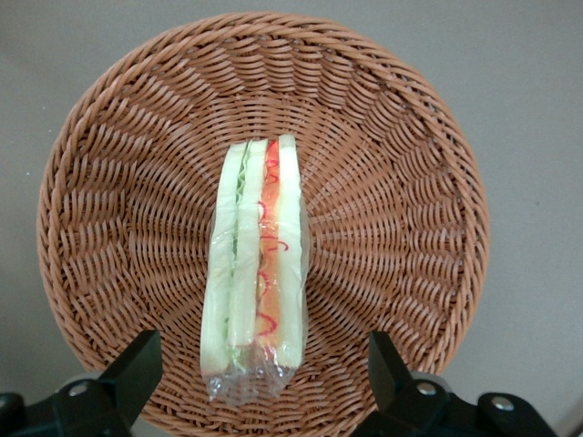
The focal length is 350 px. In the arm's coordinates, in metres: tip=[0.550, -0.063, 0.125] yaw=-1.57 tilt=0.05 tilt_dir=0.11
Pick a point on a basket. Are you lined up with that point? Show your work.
Basket: at (395, 200)
Going straight down, the gripper lands at: (267, 335)
Offset right in the picture ≈ 0.089 m
Offset up in the picture ≈ 0.056 m
Picture right, in the arm's axes = (cos(yaw), sin(yaw)) = (cos(-1.57), sin(-1.57)) = (0.001, -1.000)
Picture up, in the arm's axes = (-sin(yaw), cos(yaw)) = (1.000, 0.001)
Move = offset right × picture right + offset up × picture up = 0.089 × (0.001, -1.000) + 0.056 × (1.000, 0.001) = (0.056, -0.089) m
Target = tip + move = (0.550, -0.063) + (0.056, -0.089) = (0.606, -0.152) m
Distance to move = √(0.056² + (-0.089)²) = 0.105 m
Lined up (within 0.02 m)? 0.105 ≥ 0.02, so no
